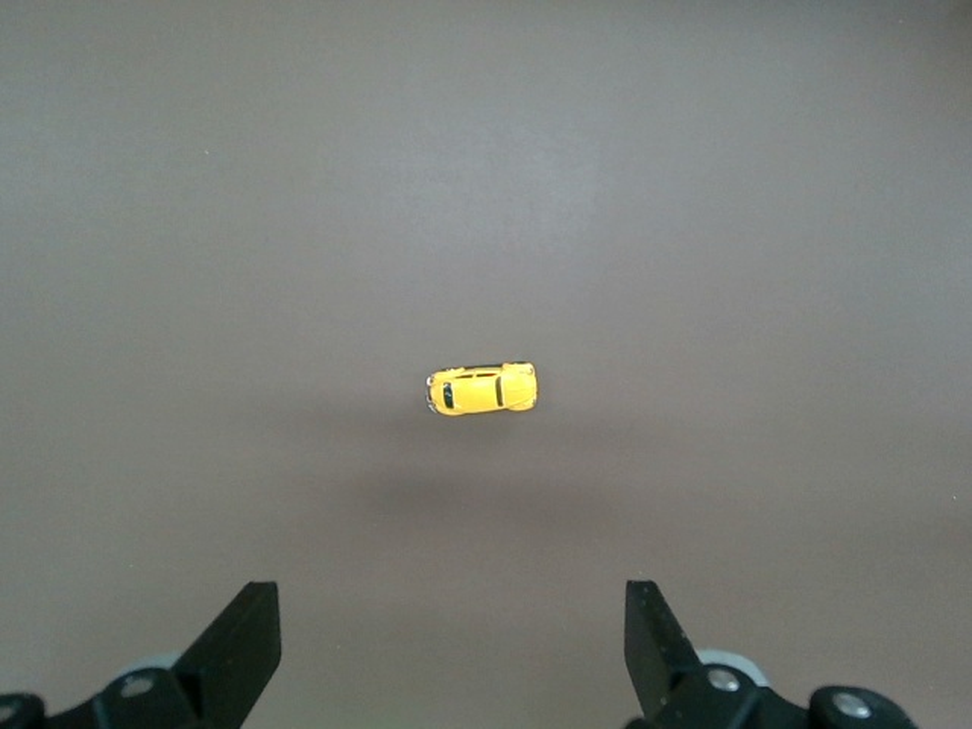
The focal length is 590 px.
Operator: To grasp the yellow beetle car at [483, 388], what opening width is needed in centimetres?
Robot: 4.8 cm
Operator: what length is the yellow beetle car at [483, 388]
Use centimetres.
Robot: 10.9 cm
